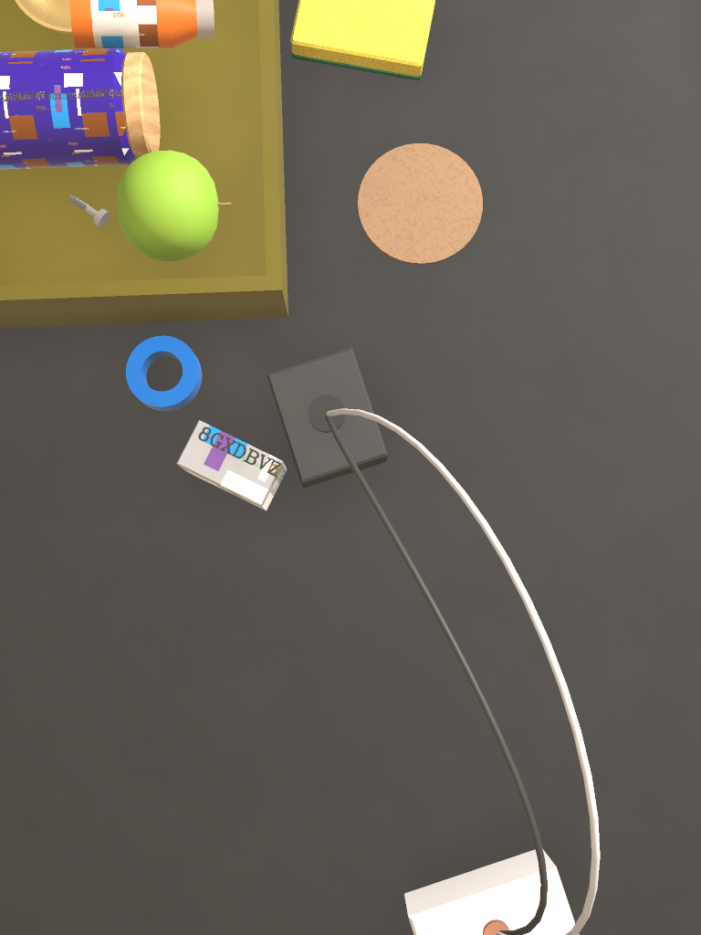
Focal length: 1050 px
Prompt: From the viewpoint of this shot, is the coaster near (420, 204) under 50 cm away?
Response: No.

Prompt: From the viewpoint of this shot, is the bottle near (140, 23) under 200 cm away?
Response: Yes.

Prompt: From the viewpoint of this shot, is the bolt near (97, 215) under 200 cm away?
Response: Yes.

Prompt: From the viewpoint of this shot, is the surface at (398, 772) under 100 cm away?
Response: Yes.

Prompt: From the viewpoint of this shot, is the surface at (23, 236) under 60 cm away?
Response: No.

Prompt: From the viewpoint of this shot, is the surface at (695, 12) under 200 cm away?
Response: Yes.

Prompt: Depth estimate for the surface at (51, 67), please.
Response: ~77.2 cm.

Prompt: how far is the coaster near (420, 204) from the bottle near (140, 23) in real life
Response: ~25.2 cm.

